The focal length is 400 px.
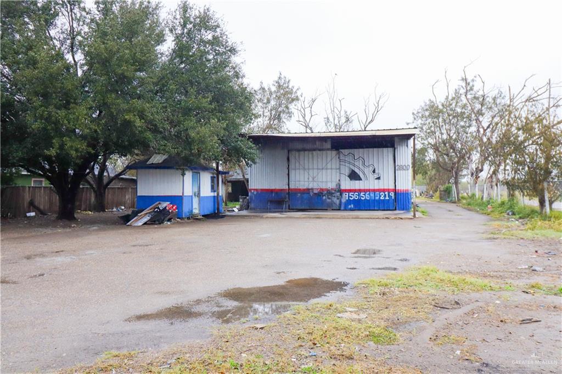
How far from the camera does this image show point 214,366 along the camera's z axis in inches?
138

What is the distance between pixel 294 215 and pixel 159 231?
871 cm

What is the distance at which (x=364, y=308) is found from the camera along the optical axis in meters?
5.10

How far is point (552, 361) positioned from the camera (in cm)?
356

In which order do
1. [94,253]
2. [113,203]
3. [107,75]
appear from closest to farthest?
1. [94,253]
2. [107,75]
3. [113,203]

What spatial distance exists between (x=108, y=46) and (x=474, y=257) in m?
13.2

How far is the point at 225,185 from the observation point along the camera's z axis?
34.2 metres

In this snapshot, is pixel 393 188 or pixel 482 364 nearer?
pixel 482 364

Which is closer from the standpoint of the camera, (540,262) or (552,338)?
(552,338)

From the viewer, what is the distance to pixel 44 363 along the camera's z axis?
12.0 feet

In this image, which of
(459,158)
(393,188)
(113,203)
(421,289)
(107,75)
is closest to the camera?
(421,289)

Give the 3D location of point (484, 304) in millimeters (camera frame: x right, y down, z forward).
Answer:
(2626, 1521, 5188)

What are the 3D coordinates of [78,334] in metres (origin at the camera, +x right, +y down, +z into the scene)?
(-2.20, 1.61, 4.36)

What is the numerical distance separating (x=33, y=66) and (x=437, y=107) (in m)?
37.2

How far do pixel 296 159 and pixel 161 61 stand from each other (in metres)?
9.85

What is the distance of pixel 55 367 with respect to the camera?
357cm

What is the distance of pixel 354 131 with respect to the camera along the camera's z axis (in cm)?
2314

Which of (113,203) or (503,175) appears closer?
(503,175)

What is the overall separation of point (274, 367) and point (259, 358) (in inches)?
7.9

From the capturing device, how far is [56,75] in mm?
13578

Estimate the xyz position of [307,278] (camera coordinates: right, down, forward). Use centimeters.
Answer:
(46, 157, 688)

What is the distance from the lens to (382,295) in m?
5.68

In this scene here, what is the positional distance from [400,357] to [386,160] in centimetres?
2068
